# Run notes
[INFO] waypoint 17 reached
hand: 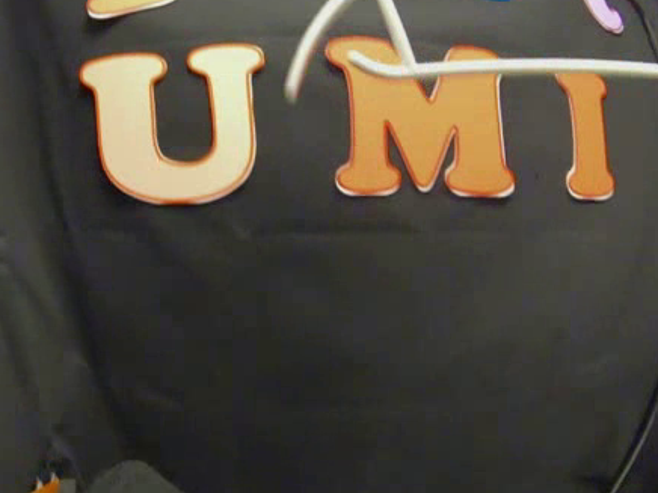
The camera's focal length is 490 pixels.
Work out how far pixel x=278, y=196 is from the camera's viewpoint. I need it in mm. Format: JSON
{"value_mm": 789}
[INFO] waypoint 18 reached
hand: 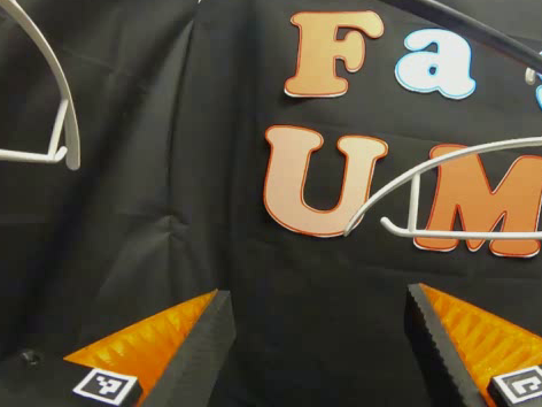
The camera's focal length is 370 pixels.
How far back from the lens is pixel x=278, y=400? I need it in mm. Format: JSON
{"value_mm": 931}
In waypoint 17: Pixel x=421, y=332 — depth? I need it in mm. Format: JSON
{"value_mm": 835}
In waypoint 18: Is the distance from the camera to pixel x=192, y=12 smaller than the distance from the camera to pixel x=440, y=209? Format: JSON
{"value": false}
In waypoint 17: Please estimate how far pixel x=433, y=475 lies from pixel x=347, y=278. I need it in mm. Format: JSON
{"value_mm": 508}
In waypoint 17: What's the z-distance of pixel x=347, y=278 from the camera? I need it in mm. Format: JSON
{"value_mm": 809}
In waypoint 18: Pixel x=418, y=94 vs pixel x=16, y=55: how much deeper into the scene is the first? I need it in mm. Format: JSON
{"value_mm": 365}
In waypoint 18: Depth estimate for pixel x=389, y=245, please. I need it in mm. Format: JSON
{"value_mm": 842}
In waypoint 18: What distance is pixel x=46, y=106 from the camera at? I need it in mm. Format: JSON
{"value_mm": 613}
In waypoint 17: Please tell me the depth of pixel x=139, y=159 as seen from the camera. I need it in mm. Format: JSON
{"value_mm": 753}
